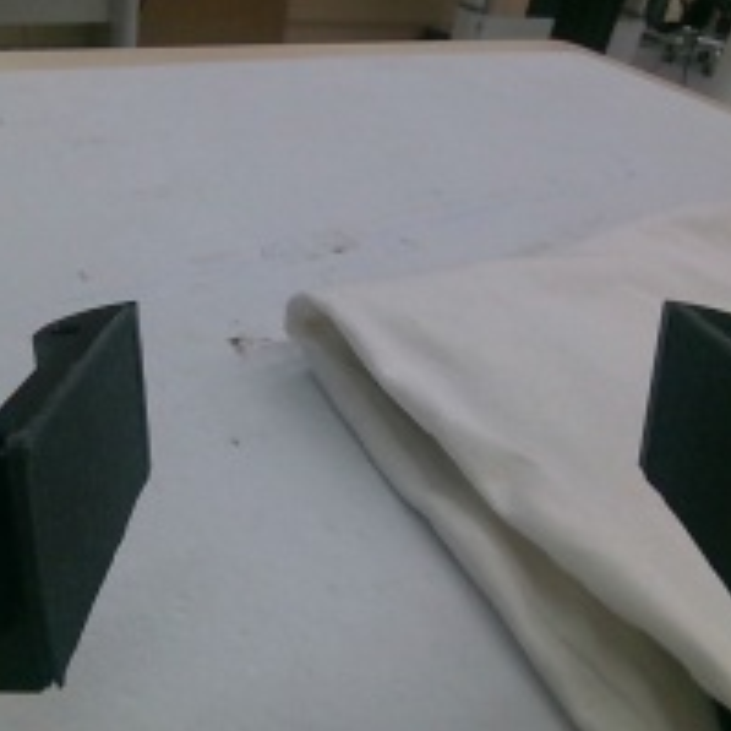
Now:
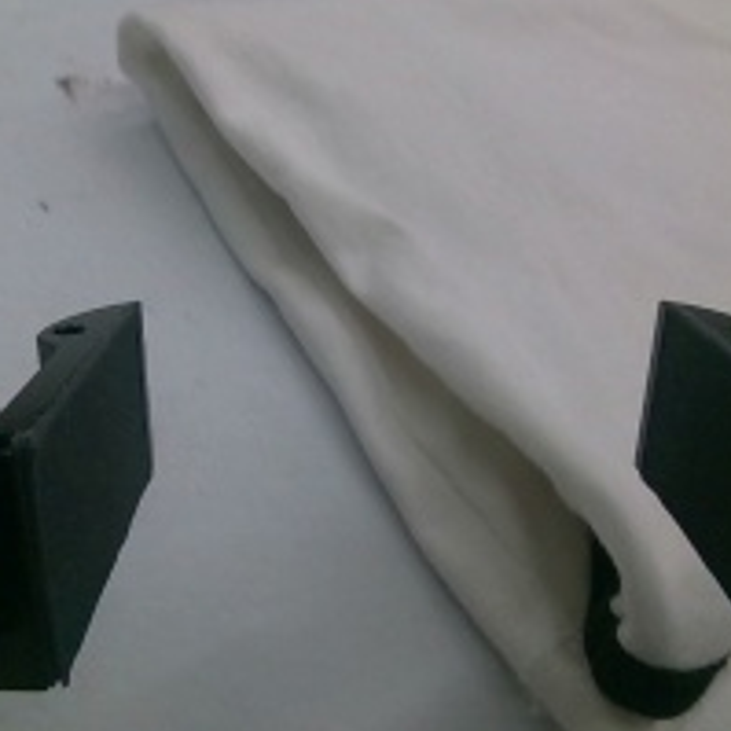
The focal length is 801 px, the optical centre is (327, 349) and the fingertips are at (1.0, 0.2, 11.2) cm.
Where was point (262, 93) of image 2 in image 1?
[408, 353]
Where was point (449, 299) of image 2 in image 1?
[579, 516]
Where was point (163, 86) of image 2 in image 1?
[321, 345]
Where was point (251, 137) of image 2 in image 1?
[405, 388]
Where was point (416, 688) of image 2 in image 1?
out of view
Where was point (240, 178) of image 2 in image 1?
[390, 419]
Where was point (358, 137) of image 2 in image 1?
[479, 384]
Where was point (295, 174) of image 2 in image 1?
[444, 417]
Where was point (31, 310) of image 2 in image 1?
[239, 527]
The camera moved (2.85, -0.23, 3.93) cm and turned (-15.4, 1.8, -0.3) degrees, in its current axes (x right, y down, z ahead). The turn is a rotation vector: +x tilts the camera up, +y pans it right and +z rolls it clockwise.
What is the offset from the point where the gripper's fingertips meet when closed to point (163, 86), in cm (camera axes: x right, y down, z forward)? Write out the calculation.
Same point in image 1: (321, 345)
Lens distortion: small
Corrected for the turn = (321, 345) rotated by (15.4, -1.8, 0.3) degrees = (296, 124)
Disparity in x = 296 - 163 = 133 px
Pixels from centre = 296 - 327 = -31 px
Depth = (focal length * move right - pixels from centre * move ahead) / disparity = (801 * 2.85 - (-31) * 3.93) / 133 = (2282.85 - (-121.83)) / 133 = 2404.68 / 133 = 18.1 cm
Right of the camera = (x - centre x) * depth / focal length = (163 - 327) * 18.1 / 801 = -3.7 cm
Down from the camera = (y - centre y) * depth / focal length = (86 - 349) * 18.1 / 801 = -5.9 cm
From the fingertips = (right, down, depth) - fingertips = (-3.7, -5.9, 18.1) - (1.0, 0.2, 11.2) = (-4.7, -6.1, 6.9) cm
If I closed now, would that point be between the fingertips? no
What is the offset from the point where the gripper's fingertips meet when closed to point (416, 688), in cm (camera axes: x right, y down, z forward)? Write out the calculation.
Same point in image 1: out of view, so can't triangulate
Depth by eye ≈ 11.8 cm
Right of the camera = (x - centre x) * depth / focal length = (416 - 327) * 11.8 / 801 = 1.3 cm
Down from the camera = (y - centre y) * depth / focal length = (688 - 349) * 11.8 / 801 = 5.0 cm
From the fingertips = (right, down, depth) - fingertips = (1.3, 5.0, 11.8) - (1.0, 0.2, 11.2) = (0.3, 4.8, 0.6) cm
If I closed now, would that point be between the fingertips? no
